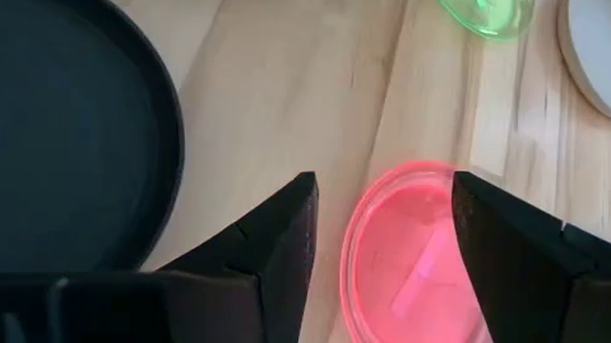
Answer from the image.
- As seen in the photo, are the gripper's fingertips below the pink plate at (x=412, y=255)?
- Nope.
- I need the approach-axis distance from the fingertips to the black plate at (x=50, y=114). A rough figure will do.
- Around 0.10m forward.
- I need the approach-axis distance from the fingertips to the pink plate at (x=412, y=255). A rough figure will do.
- Around 0.15m forward.
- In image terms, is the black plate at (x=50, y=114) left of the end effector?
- yep
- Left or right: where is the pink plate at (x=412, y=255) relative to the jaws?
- Going by the photo, right.
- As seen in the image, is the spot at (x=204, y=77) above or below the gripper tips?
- The spot at (x=204, y=77) appears above the gripper tips in the image.
